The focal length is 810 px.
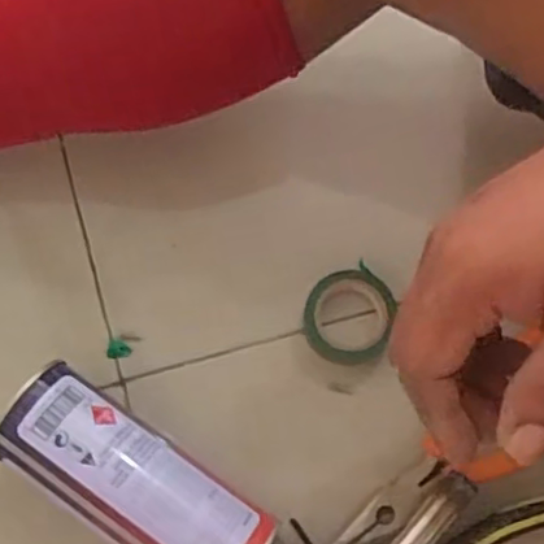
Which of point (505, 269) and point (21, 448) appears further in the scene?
point (21, 448)

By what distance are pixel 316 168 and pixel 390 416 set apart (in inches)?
6.53

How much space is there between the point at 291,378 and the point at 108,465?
0.130 meters

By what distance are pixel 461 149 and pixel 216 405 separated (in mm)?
230

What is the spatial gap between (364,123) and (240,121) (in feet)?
0.265

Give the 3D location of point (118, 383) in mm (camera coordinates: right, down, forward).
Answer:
(-95, 70, 494)

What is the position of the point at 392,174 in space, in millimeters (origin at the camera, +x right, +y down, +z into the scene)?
(78, -63, 534)

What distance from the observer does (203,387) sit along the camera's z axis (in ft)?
1.625

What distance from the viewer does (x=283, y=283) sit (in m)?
0.522

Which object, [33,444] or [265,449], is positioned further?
[265,449]

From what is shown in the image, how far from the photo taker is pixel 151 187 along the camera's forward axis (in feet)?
1.695

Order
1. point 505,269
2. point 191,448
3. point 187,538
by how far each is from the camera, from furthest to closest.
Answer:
point 191,448 > point 187,538 > point 505,269

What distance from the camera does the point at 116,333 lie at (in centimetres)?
50.1

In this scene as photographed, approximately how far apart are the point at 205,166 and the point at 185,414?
15.8cm

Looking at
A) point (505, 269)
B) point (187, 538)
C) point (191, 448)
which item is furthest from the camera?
point (191, 448)

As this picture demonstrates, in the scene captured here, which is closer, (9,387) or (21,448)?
(21,448)

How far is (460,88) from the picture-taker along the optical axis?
546 mm

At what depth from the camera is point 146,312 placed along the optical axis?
0.506 m

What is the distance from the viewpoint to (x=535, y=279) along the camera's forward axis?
289mm

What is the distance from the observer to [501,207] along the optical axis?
1.001 feet

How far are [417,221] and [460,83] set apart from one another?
0.097 m

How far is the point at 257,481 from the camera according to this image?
1.626 ft

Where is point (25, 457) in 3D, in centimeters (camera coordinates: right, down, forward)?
(-13.3, 10.0, 42.3)
